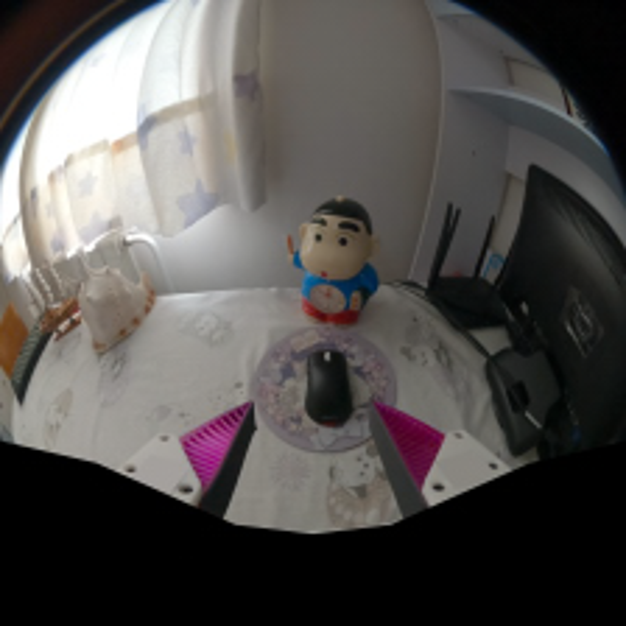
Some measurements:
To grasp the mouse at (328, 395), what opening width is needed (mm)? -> 56 millimetres
